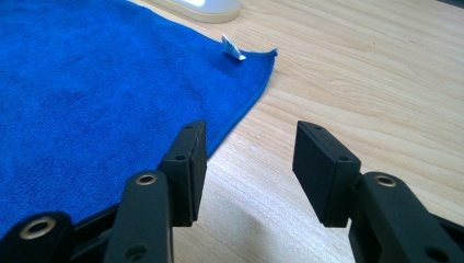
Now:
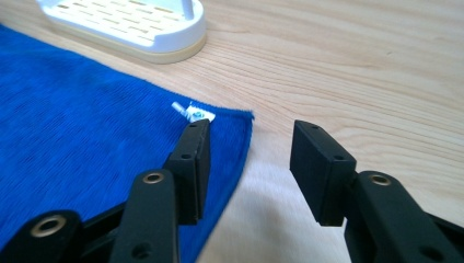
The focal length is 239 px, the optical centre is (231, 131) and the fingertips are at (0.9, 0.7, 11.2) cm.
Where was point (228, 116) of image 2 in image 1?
[256, 57]
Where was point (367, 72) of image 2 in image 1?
[356, 52]
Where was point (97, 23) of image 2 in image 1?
out of view
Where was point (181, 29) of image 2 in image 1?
out of view
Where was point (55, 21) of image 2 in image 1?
out of view
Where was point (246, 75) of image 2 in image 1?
[268, 39]
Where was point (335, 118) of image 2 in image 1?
[331, 74]
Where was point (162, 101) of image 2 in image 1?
[206, 43]
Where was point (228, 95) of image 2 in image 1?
[254, 49]
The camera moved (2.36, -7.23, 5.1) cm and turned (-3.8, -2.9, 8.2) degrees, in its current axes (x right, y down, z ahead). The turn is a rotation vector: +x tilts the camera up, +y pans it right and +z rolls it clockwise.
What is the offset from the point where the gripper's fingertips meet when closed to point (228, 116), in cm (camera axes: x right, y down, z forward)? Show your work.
Match in image 1: (256, 57)
Lens distortion: small
Without the rotation = (256, 57) rotated by (3.8, 2.9, -8.2) degrees = (257, 35)
Shift in y = 35 - 116 = -81 px
Pixels from centre = 35 - 131 = -96 px
Depth = (focal length * move down - pixels from centre * move ahead) / shift = (239 * (-7.23) - (-96) * 5.1) / (-81) = (-1727.97 - (-489.6)) / (-81) = -1238.37 / (-81) = 15.3 cm
Right of the camera = (x - centre x) * depth / focal length = (228 - 231) * 15.3 / 239 = -0.2 cm
Down from the camera = (y - centre y) * depth / focal length = (116 - 131) * 15.3 / 239 = -1.0 cm
Offset = (right, down, depth) - fingertips = (-0.2, -1.0, 15.3) - (0.9, 0.7, 11.2) = (-1.1, -1.7, 4.1) cm
Between the fingers? no
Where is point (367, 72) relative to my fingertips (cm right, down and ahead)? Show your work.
Match in image 1: (356, 52)
Lens distortion: small
Without the rotation = (356, 52) rotated by (3.8, 2.9, -8.2) degrees = (361, 12)
Shift in y = 12 - 72 = -60 px
Pixels from centre = 12 - 131 = -119 px
Depth = (focal length * move down - pixels from centre * move ahead) / shift = (239 * (-7.23) - (-119) * 5.1) / (-60) = (-1727.97 - (-606.9)) / (-60) = -1121.07 / (-60) = 18.7 cm
Right of the camera = (x - centre x) * depth / focal length = (367 - 231) * 18.7 / 239 = 10.6 cm
Down from the camera = (y - centre y) * depth / focal length = (72 - 131) * 18.7 / 239 = -4.6 cm
Offset = (right, down, depth) - fingertips = (10.6, -4.6, 18.7) - (0.9, 0.7, 11.2) = (9.7, -5.3, 7.5) cm
Between the fingers? no
